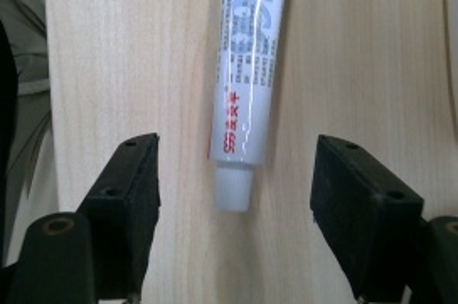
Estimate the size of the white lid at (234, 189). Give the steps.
Actual size ≈ 1.7 cm
Edges: (234, 165), (234, 210)
Size in the image = 210 - 165 = 45 px
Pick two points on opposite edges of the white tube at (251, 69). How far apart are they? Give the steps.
Actual size ≈ 2.2 cm
Edges: (217, 65), (275, 73)
Size in the image = √((275 - 217)² + (73 - 65)²) = 59 px
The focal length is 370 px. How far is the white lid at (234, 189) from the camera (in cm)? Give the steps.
Depth = focal length × actual size / size in the image = 370 × 1.7 / 45 = 14.0 cm
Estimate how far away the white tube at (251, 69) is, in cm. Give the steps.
Depth = focal length × actual size / size in the image = 370 × 2.2 / 59 = 13.8 cm
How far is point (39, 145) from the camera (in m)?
0.25
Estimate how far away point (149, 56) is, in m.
0.15
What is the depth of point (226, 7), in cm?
13.9
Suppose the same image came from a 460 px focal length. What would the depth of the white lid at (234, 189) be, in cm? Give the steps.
Depth = focal length × actual size / size in the image = 460 × 1.7 / 45 = 17.4 cm
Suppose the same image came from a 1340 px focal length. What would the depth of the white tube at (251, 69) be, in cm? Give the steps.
Depth = focal length × actual size / size in the image = 1340 × 2.2 / 59 = 50.0 cm
